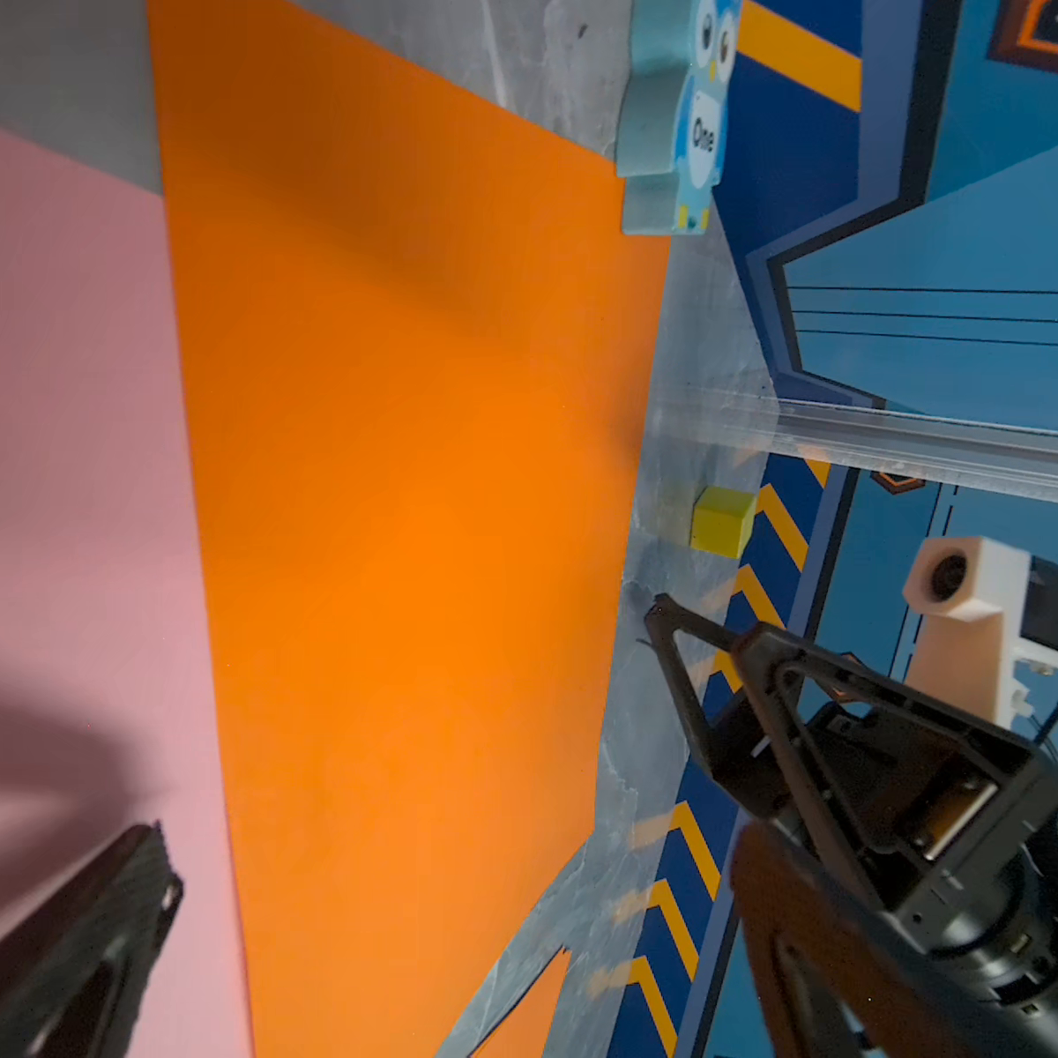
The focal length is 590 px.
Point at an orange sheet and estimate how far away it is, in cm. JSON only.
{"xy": [417, 292], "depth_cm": 12.8}
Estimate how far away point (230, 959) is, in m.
0.127
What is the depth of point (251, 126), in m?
0.090
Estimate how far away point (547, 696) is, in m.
0.240
